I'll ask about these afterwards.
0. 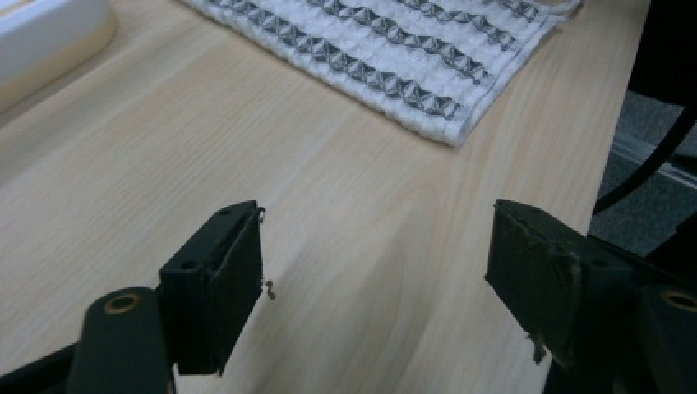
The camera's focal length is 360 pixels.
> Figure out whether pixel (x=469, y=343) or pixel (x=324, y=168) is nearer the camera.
Pixel (x=469, y=343)
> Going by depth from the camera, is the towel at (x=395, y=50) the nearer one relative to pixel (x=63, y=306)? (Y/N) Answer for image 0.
N
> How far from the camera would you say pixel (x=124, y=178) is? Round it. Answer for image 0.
About 5 in
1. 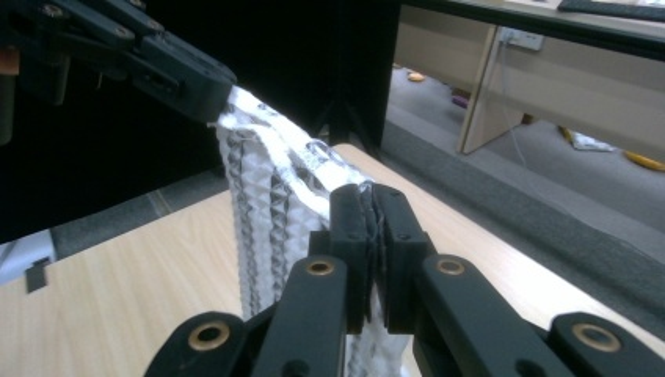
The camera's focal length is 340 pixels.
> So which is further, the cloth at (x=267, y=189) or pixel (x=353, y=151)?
Pixel (x=353, y=151)
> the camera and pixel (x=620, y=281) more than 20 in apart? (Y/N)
Y
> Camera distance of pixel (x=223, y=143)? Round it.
About 6 in
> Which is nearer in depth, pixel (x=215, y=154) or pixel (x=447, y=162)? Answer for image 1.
Pixel (x=215, y=154)
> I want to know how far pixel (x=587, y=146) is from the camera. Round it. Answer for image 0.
About 6 in
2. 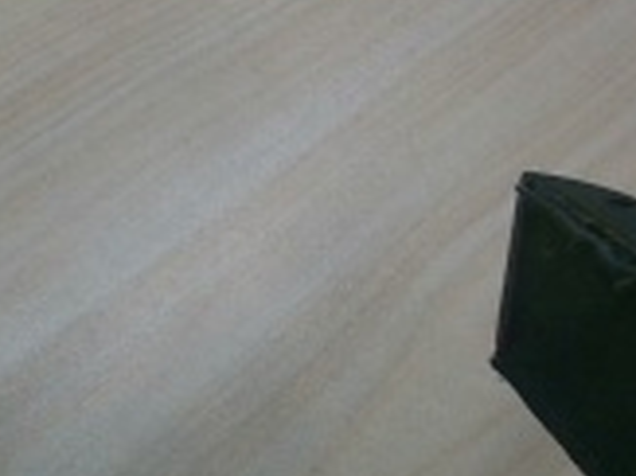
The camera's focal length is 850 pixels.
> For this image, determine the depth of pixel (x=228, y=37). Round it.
About 6 in
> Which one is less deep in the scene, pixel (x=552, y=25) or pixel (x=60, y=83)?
Pixel (x=60, y=83)
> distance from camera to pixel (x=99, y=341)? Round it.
About 5 in
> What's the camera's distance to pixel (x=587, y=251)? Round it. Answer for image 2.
About 3 in
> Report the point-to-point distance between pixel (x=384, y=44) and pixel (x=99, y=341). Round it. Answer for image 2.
About 3 in
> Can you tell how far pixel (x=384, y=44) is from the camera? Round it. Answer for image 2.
About 6 in
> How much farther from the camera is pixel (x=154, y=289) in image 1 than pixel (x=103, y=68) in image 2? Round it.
11 in
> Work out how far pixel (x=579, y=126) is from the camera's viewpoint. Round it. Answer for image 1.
About 54 in
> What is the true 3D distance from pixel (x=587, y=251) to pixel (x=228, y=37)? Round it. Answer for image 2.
About 3 in
